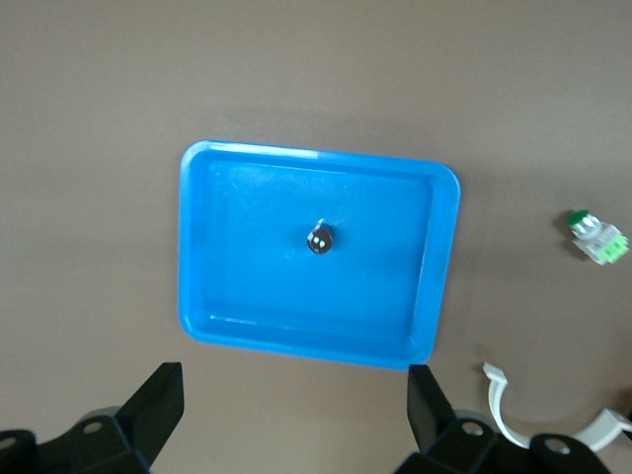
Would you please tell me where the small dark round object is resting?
In the blue tray

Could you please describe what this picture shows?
A blue rectangular tray holding a small dark round object sits on a plain greyish-brown surface, with a small green and silver part and a curved white piece to the right and black gripper fingers at the bottom edge.

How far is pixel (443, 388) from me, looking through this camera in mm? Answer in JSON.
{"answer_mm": 523}

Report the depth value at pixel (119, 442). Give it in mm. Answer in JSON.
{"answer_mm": 96}

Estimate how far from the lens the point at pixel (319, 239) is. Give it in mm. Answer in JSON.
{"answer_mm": 447}

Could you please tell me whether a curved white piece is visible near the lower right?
Yes, a curved white piece is visible there.

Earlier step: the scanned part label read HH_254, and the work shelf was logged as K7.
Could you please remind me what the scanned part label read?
HH_254

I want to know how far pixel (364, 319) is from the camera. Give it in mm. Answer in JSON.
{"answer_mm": 511}

